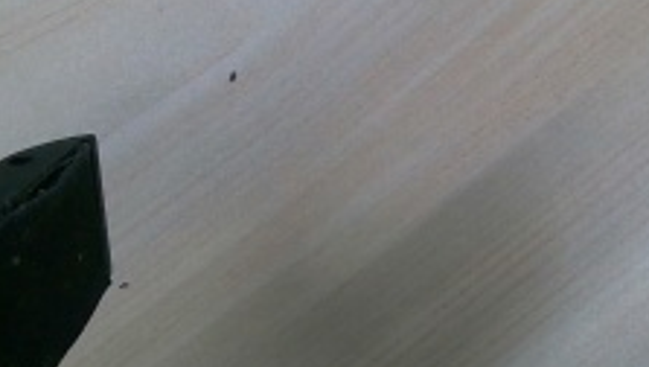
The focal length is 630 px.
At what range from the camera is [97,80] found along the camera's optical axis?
5.62 inches

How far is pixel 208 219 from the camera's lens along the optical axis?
0.139m

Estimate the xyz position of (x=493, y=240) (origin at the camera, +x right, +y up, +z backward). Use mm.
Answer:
(36, -12, -135)

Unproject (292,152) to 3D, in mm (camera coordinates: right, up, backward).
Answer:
(-7, 7, -139)

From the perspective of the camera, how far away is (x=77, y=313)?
0.281 ft

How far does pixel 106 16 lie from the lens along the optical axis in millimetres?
144

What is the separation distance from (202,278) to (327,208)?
0.031 m

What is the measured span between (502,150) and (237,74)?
6.1 centimetres

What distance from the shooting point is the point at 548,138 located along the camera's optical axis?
5.31 inches

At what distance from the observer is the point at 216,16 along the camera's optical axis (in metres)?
0.142

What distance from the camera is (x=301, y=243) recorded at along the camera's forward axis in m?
0.138

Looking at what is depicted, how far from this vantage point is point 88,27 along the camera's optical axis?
0.472 ft

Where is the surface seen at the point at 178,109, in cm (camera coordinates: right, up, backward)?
(-3.2, 1.7, -14.1)

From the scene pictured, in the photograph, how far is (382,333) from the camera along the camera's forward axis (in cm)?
13.5

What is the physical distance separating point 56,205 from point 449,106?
0.087 metres

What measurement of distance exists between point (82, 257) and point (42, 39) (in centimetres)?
8.1

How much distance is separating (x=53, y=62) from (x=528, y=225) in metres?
0.111
